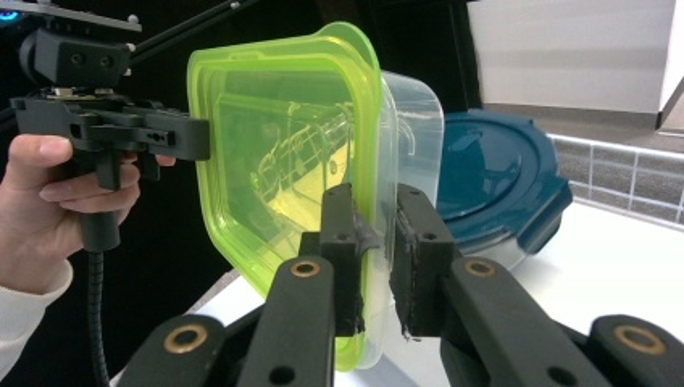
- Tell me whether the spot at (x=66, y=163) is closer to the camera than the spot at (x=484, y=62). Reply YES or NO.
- YES
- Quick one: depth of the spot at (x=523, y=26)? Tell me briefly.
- From the lens, the spot at (x=523, y=26) is about 1.40 m away.
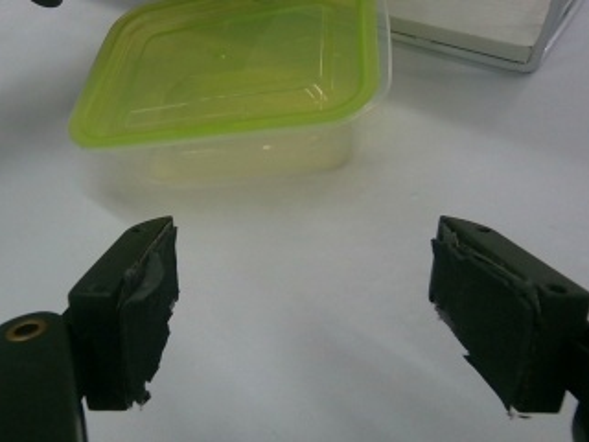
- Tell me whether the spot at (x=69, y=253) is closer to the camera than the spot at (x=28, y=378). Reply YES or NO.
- NO
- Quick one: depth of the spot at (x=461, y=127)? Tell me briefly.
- From the lens, the spot at (x=461, y=127) is about 0.21 m away.
